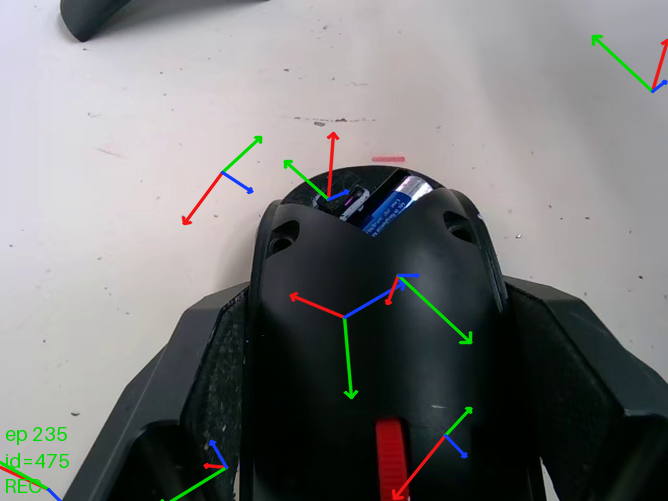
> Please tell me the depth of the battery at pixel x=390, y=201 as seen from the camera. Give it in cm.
10.4
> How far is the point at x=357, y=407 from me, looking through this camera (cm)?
7.5
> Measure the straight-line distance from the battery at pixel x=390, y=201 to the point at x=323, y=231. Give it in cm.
2.0
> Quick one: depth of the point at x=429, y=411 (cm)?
7.4
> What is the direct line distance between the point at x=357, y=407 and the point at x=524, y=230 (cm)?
7.9
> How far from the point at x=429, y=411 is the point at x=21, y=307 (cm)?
11.4
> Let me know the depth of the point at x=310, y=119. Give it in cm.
15.4
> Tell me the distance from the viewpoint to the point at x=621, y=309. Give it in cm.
10.7
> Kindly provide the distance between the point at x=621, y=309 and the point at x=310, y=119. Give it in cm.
11.7
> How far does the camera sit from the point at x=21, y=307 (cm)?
11.4
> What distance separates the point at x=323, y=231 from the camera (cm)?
9.7
